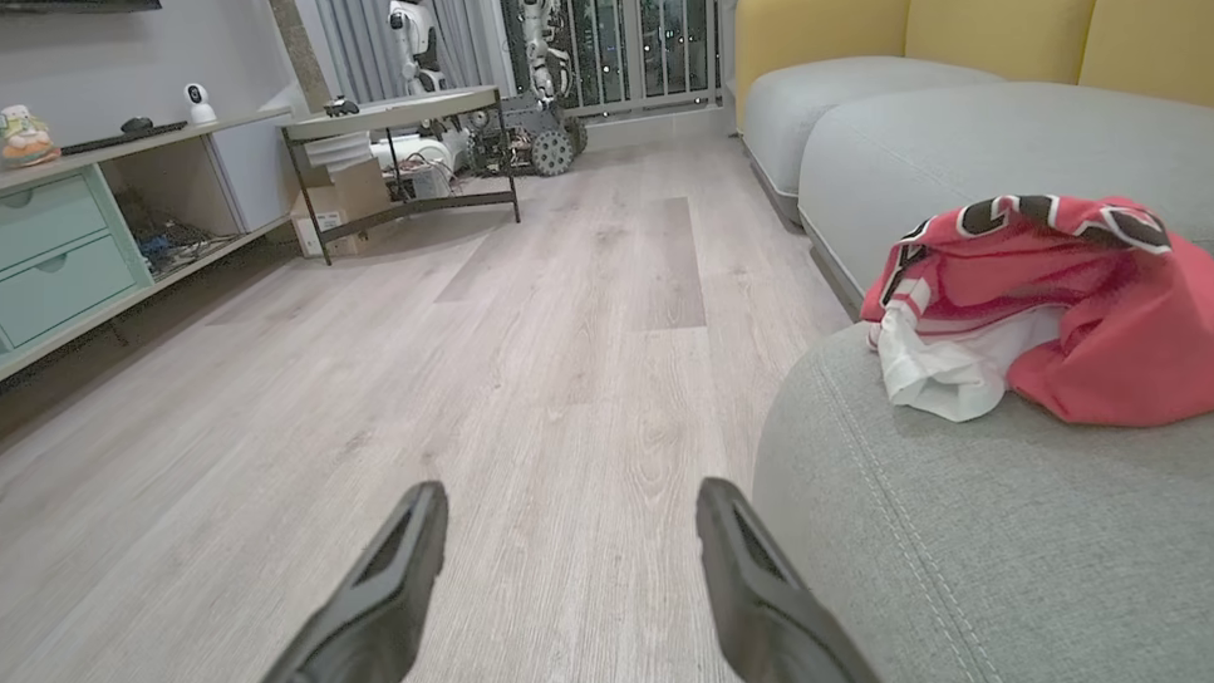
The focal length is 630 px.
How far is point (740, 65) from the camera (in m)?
2.742
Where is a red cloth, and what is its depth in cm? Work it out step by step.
Location: (1178, 332)
Endpoints: (1044, 404), (1144, 207)
Size in pixels = √((1144 − 1044)² + (404 − 207)²) = 221 px
True size ≈ 10.3 cm
Depth = focal length × true size ÷ size in pixels = 630 × 10.3 ÷ 221 = 29.4 cm
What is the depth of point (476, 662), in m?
0.701
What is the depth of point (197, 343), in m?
1.785
